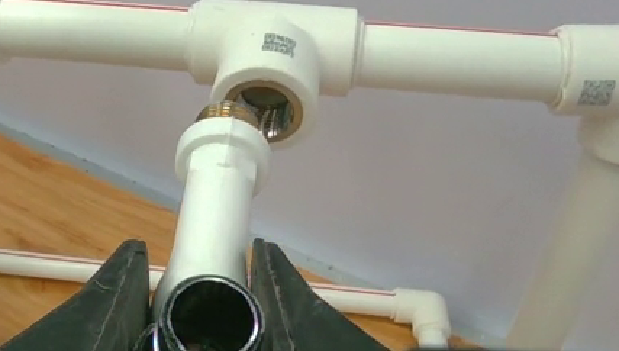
- Which is nearer to us in this shot, the spot at pixel 113,318 or the spot at pixel 608,237?
= spot at pixel 113,318
- Need the camera-distance difference: the spot at pixel 206,144 minus the spot at pixel 126,286. Use centimeters. A rough figure will do.
= 6
- How far into the scene is the spot at pixel 237,155, counting from the camera (centimeters)? A rough figure will do.
= 17
- Checking: how far is the spot at pixel 438,77 from my camera right now (centimeters)? A rough figure will do.
= 24
- Report the depth value at the spot at pixel 23,139. Use centimeters. A rough figure will do.
= 82
- What is the distance between the spot at pixel 608,237 and the spot at pixel 23,139, measured point to point (centimeters)? A rough figure will do.
= 75
- What's the 3D distance the spot at pixel 438,77 to the spot at pixel 113,318 (centimeters)? A rough figure will do.
= 18
